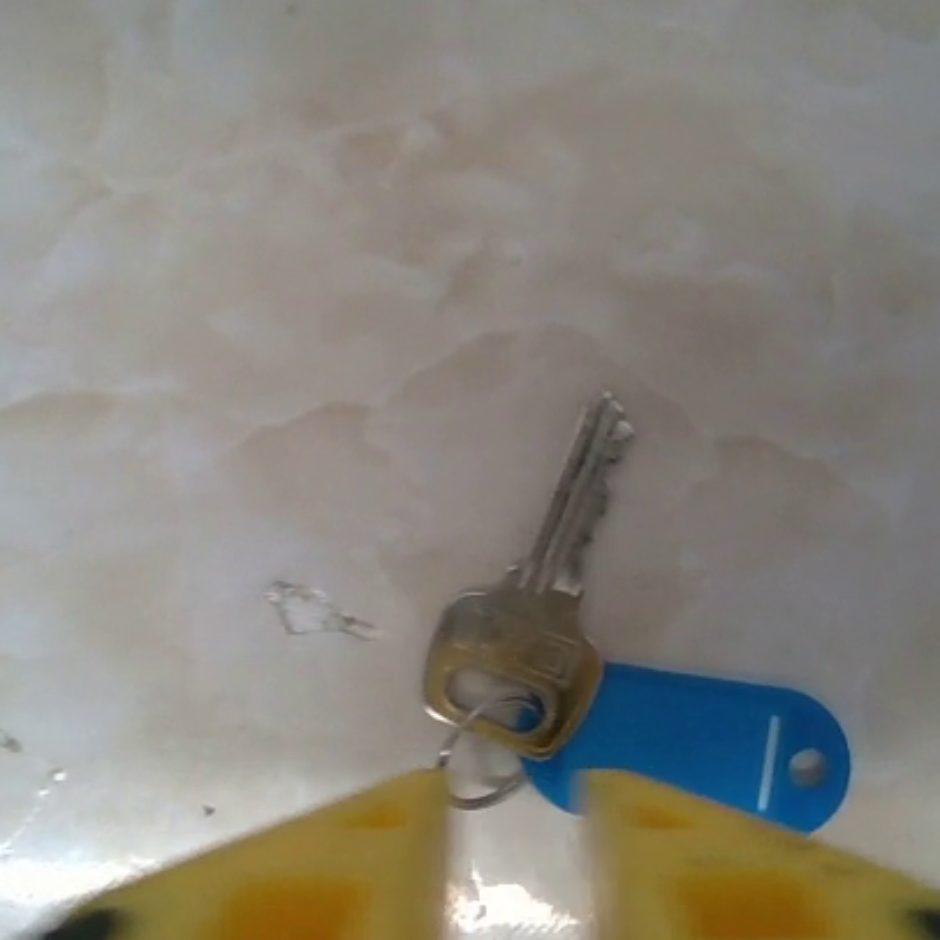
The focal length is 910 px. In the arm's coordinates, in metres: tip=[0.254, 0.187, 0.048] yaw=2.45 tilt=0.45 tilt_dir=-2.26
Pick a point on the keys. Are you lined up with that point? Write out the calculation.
Keys: at (538, 612)
Where the gripper would land: (518, 713)
Offset right in the image ≈ 0.003 m
Offset up in the image ≈ 0.015 m
Image right, in the arm's axes = (cos(yaw), sin(yaw)) = (cos(2.45), sin(2.45)) = (-0.770, 0.638)
Image up, in the arm's axes = (-sin(yaw), cos(yaw)) = (-0.638, -0.770)
Move = offset right · image right + offset up · image up = 0.003 · (-0.770, 0.638) + 0.015 · (-0.638, -0.770) = (-0.012, -0.010) m
Goal = tip + move = (0.254, 0.187) + (-0.012, -0.010) = (0.242, 0.177) m
Distance to move = √((-0.012)² + (-0.010)²) = 0.016 m
Lined up (within 0.02 m)? 0.016 < 0.02, so yes
